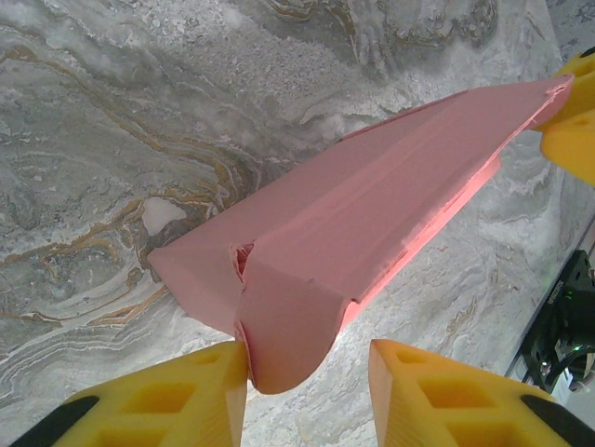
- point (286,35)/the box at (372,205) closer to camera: The box at (372,205)
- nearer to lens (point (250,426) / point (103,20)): Point (103,20)
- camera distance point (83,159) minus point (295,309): 90 mm
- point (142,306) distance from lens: 180 mm
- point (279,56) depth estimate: 237 mm
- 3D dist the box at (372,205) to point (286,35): 189 mm
